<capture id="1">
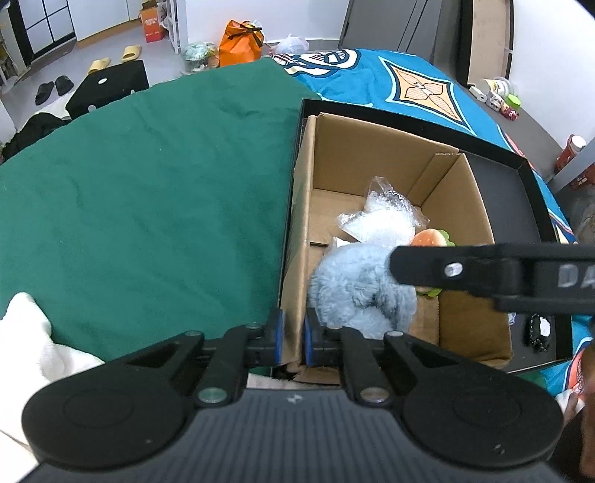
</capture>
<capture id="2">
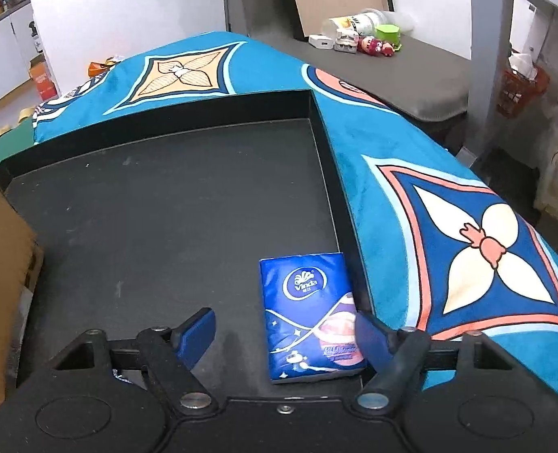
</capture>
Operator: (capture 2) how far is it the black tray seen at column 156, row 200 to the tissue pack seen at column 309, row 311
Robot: approx. 16.1 centimeters
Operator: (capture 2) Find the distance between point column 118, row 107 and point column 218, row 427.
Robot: approx. 42.3 centimeters
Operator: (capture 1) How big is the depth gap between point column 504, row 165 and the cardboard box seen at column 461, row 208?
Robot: approx. 15.0 centimeters
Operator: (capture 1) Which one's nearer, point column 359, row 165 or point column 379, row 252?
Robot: point column 379, row 252
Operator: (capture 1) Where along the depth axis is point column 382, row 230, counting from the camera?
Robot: approx. 24.2 centimeters
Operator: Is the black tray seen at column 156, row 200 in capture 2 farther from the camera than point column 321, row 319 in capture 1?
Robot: yes
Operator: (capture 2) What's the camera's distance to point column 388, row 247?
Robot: approx. 20.2 centimeters
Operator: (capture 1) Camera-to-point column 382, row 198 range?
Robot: approx. 24.6 centimeters
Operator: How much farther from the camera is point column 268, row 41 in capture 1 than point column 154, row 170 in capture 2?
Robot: 89.5 centimeters
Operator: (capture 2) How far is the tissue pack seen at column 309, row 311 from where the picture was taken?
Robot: approx. 15.5 centimeters
